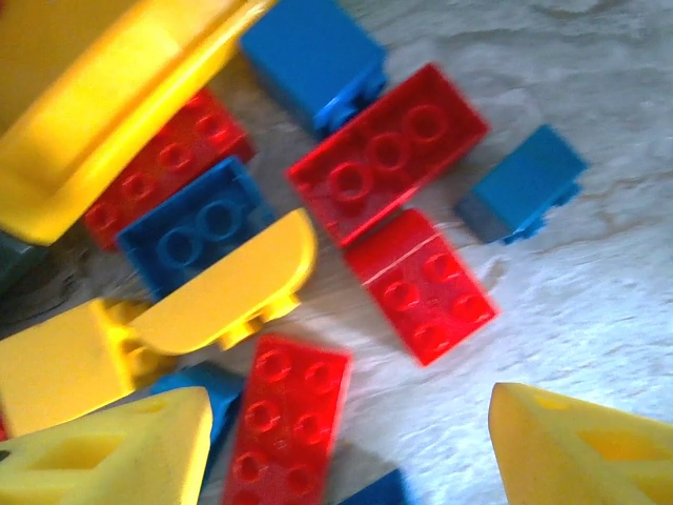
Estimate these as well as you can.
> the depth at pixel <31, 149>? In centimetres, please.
11.9
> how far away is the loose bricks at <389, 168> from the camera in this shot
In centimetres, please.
13.8
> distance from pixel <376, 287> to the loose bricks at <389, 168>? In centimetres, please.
4.0
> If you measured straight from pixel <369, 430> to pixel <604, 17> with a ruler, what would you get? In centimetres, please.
18.5
